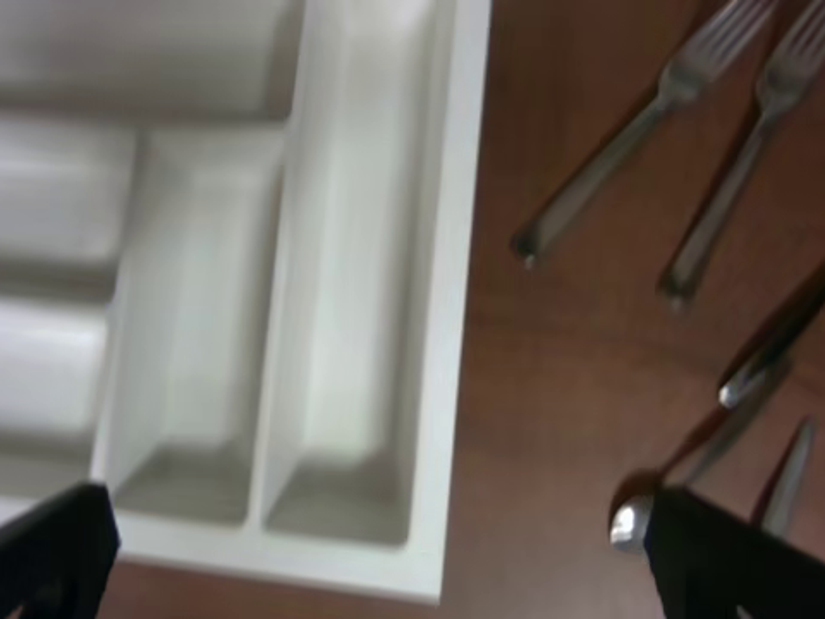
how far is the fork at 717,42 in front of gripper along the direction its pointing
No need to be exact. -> 29cm
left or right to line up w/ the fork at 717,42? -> right
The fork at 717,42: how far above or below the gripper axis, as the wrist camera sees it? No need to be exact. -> up by 8cm
